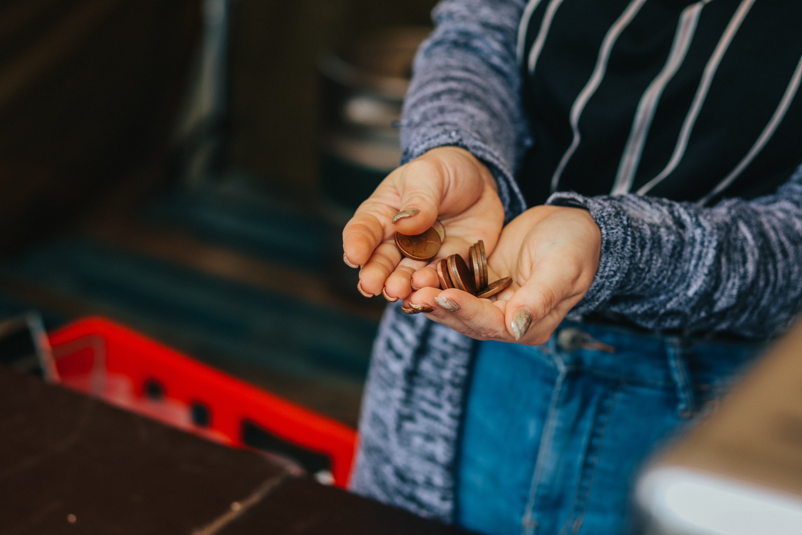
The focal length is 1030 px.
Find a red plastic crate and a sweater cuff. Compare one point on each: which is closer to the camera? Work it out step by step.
Red plastic crate: at (187, 387), depth ~ 115.9 cm
Sweater cuff: at (483, 156), depth ~ 71.1 cm
Comparison: 71.1 < 115.9
Closer to the camera: sweater cuff
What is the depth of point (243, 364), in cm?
168.5
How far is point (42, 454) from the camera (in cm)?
73.8
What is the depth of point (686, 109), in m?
0.752
